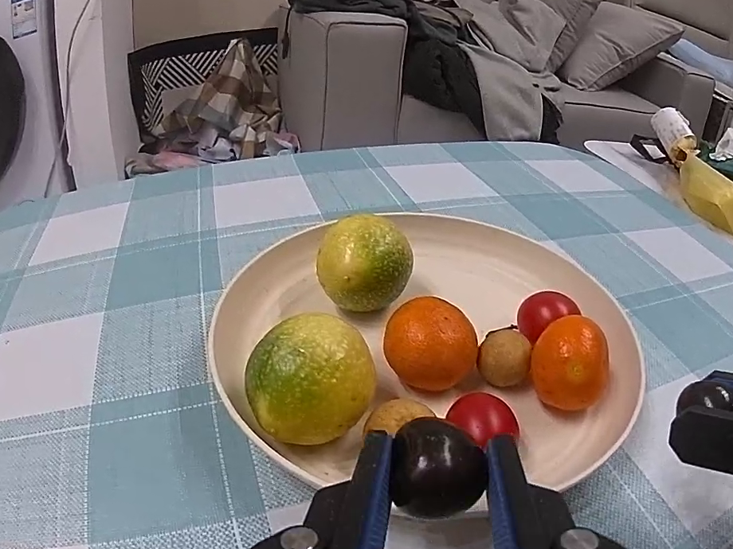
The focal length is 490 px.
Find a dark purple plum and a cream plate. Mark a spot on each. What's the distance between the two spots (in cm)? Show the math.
Dark purple plum: at (439, 468), depth ≈ 10.9 cm
Cream plate: at (581, 275), depth ≈ 26.3 cm
Difference across the image ≈ 9.8 cm
Depth difference = 26.3 - 10.9 = 15.4 cm
Distance = sqrt(difference across the image^2 + depth difference^2) = sqrt(9.8^2 + 15.4^2) = 18.3 cm
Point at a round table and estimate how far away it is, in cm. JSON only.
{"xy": [55, 379], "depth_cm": 18.9}
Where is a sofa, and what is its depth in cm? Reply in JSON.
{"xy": [617, 115], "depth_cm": 127.8}
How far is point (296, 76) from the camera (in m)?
1.164
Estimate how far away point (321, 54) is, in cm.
91.3
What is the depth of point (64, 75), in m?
0.791
